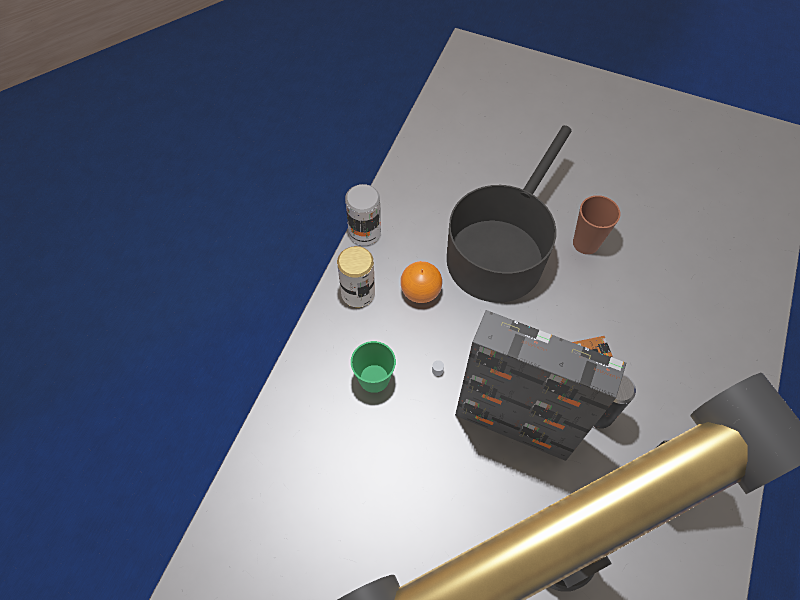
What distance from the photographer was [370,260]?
124.1 centimetres

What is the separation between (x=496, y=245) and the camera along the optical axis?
4.592 ft

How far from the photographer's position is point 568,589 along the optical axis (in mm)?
1065

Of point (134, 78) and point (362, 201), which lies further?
point (134, 78)

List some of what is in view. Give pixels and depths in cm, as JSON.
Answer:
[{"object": "can", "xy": [363, 214], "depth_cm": 130.2}, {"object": "box", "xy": [536, 385], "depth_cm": 99.2}]

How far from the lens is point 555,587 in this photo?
3.520ft

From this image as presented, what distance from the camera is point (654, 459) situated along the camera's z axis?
608mm

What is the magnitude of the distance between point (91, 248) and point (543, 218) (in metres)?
1.80

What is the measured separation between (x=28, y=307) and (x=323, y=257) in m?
1.02

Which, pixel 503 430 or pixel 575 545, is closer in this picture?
pixel 575 545

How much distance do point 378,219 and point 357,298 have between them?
0.546ft

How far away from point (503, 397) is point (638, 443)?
30.6 cm

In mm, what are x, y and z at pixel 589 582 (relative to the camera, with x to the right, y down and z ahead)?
(301, 449, 1099)

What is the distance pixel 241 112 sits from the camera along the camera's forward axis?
110.21 inches

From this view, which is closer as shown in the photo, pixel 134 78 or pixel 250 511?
pixel 250 511

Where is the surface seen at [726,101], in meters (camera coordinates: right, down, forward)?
(1.348, -0.820, 2.853)

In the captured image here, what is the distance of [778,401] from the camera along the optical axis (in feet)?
1.99

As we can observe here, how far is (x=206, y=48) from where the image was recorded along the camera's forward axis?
297.4cm
